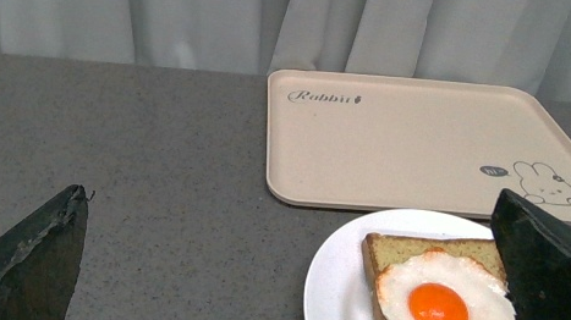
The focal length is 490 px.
(1) Tapping the orange yolk on its left edge sends it which way, away from the centre or toward the centre of the image?
Solution: Away from the centre
(2) To put the orange yolk at the image centre by turning the camera, should the camera turn left or right?
Solution: Right
